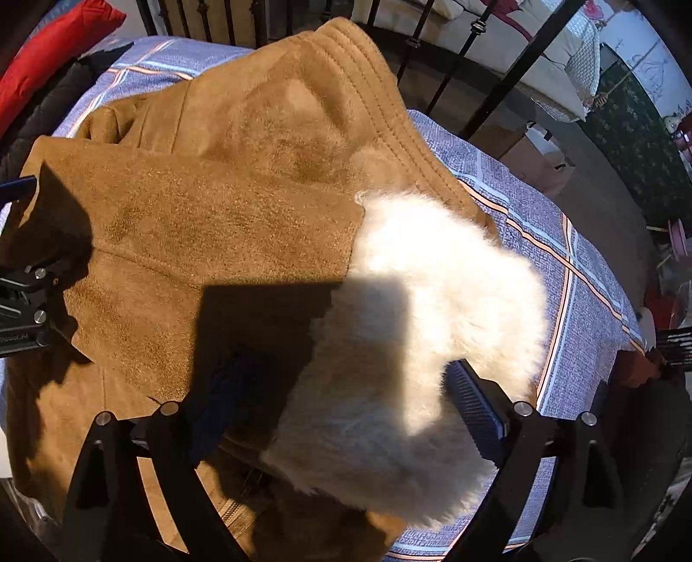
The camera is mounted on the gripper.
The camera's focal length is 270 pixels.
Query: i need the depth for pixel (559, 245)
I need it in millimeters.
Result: 185 millimeters
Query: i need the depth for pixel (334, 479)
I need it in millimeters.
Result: 86 millimeters
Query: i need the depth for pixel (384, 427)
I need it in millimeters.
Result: 90 millimeters
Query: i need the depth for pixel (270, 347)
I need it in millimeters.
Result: 96 millimeters
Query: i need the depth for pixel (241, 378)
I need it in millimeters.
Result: 80 millimeters
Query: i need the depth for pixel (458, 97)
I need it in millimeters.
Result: 1015 millimeters
